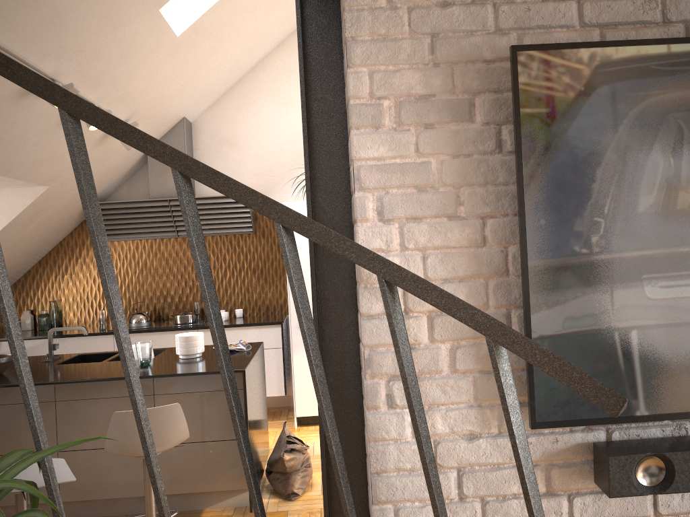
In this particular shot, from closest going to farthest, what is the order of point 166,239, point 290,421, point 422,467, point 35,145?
point 422,467, point 35,145, point 290,421, point 166,239

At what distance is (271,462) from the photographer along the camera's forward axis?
3.87 m

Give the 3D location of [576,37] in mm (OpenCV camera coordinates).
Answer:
(540, -457, 1393)

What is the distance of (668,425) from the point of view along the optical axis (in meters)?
1.38

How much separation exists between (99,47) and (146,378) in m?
2.03

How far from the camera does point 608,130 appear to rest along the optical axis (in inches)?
51.2

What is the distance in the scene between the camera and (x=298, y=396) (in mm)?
5263

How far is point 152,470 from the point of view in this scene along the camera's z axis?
1.26 m

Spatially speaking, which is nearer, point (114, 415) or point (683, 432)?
point (683, 432)

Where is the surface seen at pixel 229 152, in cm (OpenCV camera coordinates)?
(-118, -82, 607)

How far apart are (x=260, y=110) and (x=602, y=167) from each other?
16.8ft

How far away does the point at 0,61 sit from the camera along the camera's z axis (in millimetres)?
1193

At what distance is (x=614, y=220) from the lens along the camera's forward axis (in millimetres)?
1304

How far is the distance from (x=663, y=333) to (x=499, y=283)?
0.36m

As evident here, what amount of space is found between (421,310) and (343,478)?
404mm

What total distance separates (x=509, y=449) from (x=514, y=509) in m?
0.14

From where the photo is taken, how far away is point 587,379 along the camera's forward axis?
3.57 ft

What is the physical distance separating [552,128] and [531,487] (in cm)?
74

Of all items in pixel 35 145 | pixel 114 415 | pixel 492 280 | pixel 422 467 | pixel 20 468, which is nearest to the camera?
pixel 20 468

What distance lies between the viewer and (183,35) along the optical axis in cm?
439

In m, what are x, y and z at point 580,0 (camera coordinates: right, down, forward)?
(0.55, -0.55, 1.40)

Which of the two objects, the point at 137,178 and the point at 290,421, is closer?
the point at 290,421
